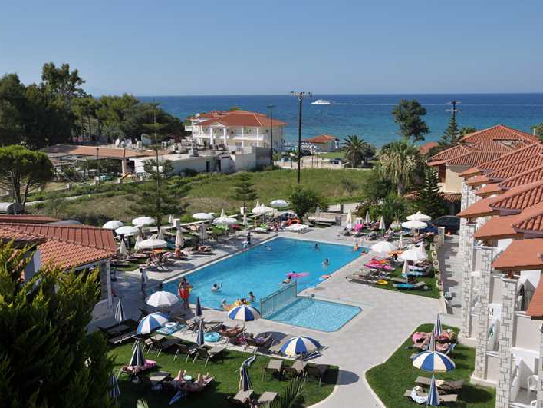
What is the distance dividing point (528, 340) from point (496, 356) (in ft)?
10.7

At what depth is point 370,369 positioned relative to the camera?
52.7ft

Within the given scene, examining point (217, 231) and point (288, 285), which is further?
point (217, 231)

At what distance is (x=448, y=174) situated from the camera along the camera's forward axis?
121 feet

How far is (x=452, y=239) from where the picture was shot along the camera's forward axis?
32609 mm

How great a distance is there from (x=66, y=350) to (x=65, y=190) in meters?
43.0

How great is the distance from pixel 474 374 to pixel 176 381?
27.2ft

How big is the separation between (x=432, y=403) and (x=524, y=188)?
612cm

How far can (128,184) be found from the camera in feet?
156

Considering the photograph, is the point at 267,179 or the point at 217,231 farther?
the point at 267,179

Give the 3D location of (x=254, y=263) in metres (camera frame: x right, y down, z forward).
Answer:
(-0.96, 3.34, 29.89)

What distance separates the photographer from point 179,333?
1937cm

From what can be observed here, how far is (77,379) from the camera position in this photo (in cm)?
748

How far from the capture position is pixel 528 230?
11476 millimetres

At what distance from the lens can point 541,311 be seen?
8.53 meters

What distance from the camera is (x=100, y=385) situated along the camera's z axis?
27.0 feet

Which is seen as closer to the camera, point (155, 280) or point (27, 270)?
point (27, 270)

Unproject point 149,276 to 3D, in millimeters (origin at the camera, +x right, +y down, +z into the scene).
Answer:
(-5926, 3553, 26141)

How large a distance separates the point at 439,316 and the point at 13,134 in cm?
6276

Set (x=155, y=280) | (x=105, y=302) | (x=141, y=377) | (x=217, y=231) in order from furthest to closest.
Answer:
(x=217, y=231)
(x=155, y=280)
(x=105, y=302)
(x=141, y=377)

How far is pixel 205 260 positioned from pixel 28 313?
70.7ft

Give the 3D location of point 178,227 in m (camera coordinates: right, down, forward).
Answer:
(-5.38, 1.33, 30.93)

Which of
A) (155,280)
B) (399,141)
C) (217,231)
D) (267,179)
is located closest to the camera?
(155,280)
